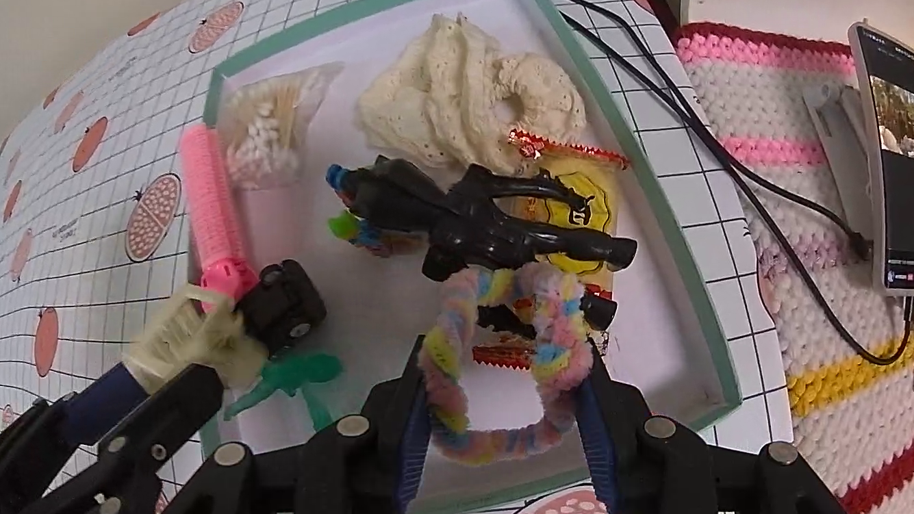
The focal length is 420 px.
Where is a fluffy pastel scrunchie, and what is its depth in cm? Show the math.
Location: (561, 364)
Endpoints: (423, 372), (590, 351)
Span in pixels = √((590 − 423)² + (372 − 351)²) = 168 px
True span ≈ 4.2 cm
Distance from the camera = focal length × true span / span in pixels = 420 × 4.2 / 168 = 10.5 cm
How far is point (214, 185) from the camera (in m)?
0.18
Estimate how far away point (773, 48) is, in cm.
23.2
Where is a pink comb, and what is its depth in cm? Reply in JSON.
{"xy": [226, 272], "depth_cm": 17.2}
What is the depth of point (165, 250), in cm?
22.0
